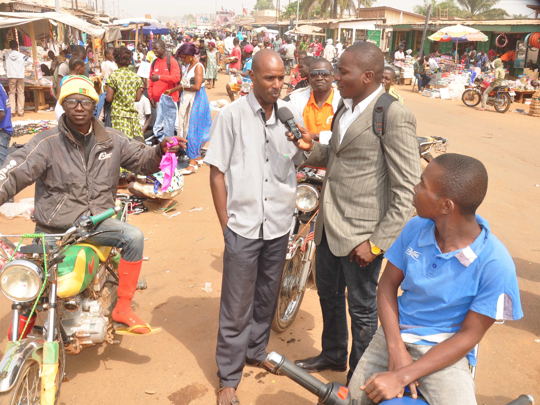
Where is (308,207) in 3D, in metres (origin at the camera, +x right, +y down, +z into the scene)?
(0.33, 0.04, 3.64)

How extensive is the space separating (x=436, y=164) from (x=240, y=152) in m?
1.20

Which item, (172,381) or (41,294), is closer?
(41,294)

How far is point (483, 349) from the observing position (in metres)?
3.53

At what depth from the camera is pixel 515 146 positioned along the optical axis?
10.5 m

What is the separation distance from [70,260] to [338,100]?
3.32 meters

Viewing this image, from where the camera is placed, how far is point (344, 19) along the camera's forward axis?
111 ft

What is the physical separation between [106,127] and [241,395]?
228 cm

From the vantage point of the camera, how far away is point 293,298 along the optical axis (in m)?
3.79

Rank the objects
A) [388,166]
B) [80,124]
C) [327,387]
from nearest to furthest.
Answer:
[327,387], [388,166], [80,124]

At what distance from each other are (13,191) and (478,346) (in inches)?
132

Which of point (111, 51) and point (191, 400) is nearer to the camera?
point (191, 400)

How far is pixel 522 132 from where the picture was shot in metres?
12.2

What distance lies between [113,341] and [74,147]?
152cm

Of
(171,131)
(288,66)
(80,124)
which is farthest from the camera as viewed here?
(288,66)

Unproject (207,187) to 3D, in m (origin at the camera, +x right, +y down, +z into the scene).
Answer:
(-1.07, -0.25, 7.28)

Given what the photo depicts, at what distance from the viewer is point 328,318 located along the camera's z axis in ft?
9.94

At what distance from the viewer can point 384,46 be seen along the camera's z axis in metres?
33.6

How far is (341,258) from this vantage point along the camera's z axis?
275 centimetres

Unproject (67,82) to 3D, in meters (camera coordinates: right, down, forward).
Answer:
(-1.40, -0.83, 2.98)

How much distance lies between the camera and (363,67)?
2505 mm

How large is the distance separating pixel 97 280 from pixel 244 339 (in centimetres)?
110
